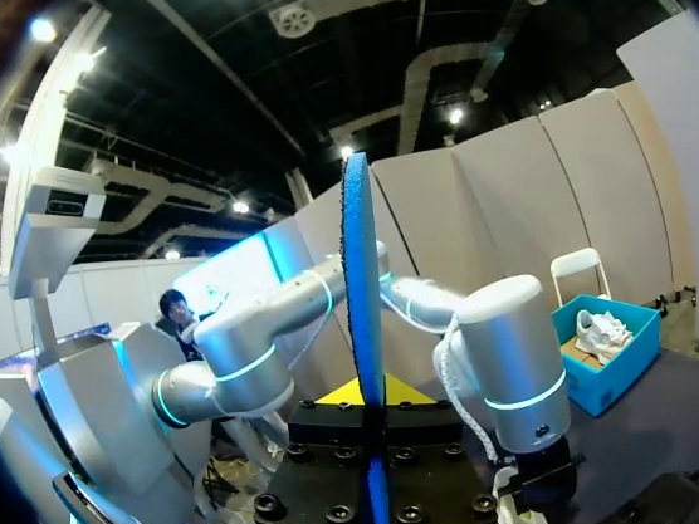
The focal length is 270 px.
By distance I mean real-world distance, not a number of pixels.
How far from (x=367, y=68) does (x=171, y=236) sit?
15.756 ft

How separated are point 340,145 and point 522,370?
5.50m

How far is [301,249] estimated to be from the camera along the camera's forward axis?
2.14 m

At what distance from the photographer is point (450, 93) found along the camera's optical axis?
4075 millimetres

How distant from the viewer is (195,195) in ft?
14.29

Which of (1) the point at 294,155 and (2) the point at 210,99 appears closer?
(2) the point at 210,99

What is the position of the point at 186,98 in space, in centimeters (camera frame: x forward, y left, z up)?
(255.0, 224.1, 220.6)

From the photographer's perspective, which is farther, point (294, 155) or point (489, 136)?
point (294, 155)

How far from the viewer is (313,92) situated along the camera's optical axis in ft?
11.74

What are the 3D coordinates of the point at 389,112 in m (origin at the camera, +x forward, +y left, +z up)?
(4.515, -0.693, 2.917)

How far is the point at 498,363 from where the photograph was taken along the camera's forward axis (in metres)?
0.20

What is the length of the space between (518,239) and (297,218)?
1771 millimetres

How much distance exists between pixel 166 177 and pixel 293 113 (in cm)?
244.5

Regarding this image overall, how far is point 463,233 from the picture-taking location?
1.77m

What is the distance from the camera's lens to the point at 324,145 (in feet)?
16.49

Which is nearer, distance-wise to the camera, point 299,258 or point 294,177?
point 299,258

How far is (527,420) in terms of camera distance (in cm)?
17.8

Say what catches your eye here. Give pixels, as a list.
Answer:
- insole (362,284)
